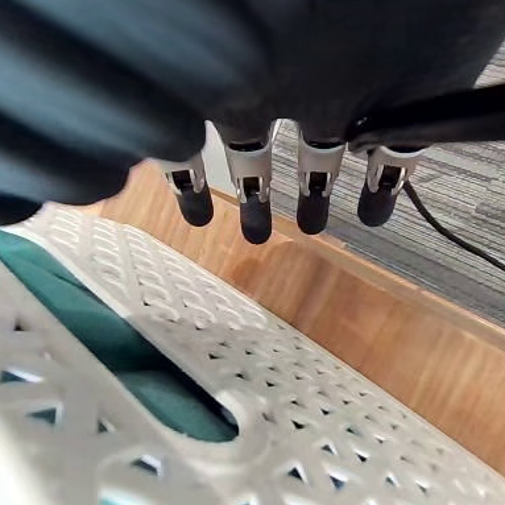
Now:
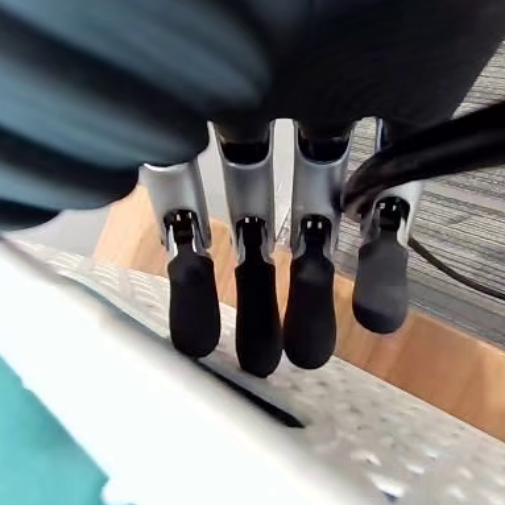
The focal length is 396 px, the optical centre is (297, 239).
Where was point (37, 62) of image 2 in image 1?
on the gripper
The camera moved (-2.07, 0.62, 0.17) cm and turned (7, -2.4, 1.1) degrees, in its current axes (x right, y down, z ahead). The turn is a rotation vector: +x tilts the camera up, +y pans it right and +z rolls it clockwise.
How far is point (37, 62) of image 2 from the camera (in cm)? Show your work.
Same point in image 1: it moves with the camera, so can't triangulate
Depth ≈ 4.0 cm
